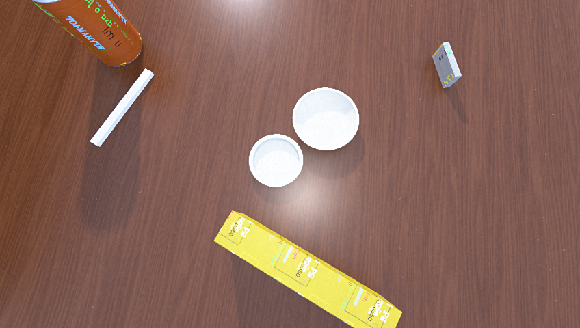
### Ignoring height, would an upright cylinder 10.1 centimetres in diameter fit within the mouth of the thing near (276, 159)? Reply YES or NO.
NO

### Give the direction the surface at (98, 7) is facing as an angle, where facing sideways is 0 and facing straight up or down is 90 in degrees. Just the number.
0

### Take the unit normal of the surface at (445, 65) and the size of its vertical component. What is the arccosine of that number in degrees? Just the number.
90

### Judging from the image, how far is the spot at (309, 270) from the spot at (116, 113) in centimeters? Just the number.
32.3

